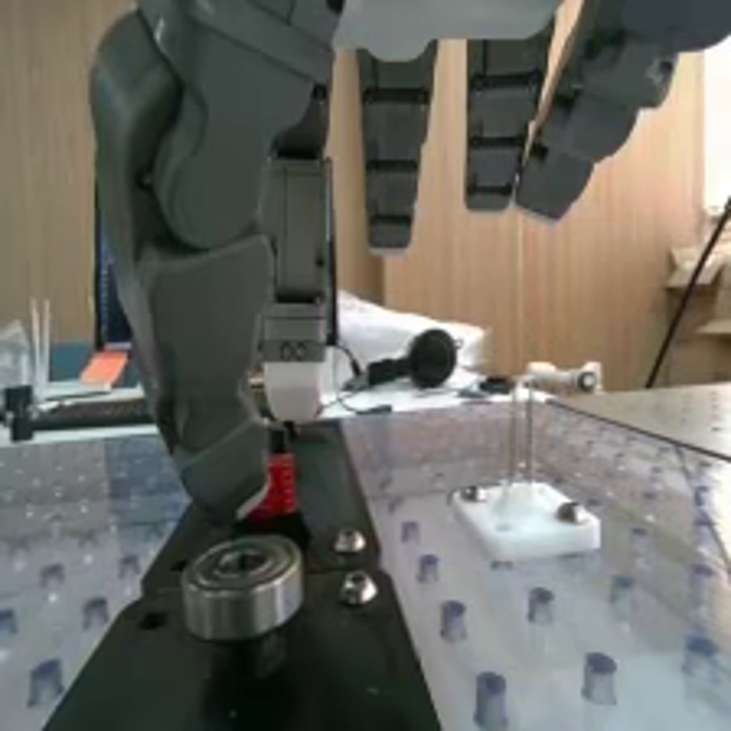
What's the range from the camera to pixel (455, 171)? Approximately 261.2 centimetres.
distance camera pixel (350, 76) 268.4 centimetres, roughly.
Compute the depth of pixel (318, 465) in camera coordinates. Maybe 21.8 centimetres.
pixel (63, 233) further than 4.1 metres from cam nope
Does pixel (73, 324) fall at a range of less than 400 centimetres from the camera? yep
